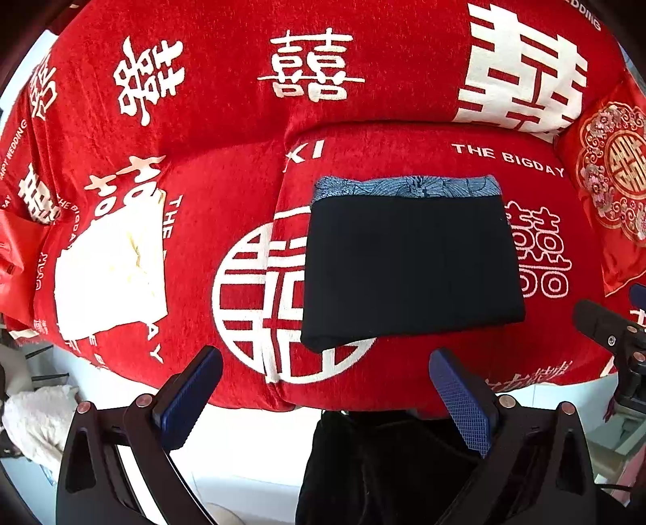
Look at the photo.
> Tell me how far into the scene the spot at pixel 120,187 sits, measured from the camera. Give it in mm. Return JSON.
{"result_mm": 499}
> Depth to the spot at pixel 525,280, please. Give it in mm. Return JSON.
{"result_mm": 296}
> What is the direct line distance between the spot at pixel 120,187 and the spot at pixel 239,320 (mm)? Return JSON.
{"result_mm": 573}
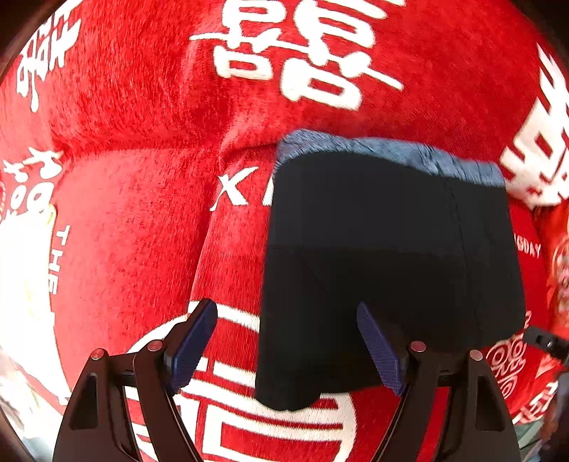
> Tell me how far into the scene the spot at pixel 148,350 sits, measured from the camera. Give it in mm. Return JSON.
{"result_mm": 64}
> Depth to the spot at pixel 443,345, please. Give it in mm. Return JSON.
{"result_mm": 113}
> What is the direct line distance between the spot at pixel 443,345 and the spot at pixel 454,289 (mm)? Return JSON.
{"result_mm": 42}
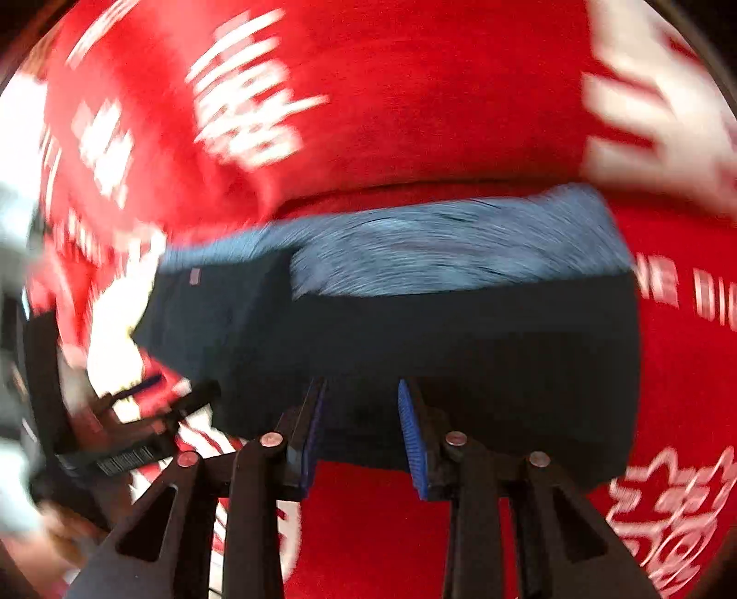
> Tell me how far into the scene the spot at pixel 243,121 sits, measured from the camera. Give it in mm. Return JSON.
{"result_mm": 197}
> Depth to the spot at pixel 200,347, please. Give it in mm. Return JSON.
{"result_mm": 289}
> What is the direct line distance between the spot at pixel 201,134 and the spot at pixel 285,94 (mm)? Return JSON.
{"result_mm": 146}
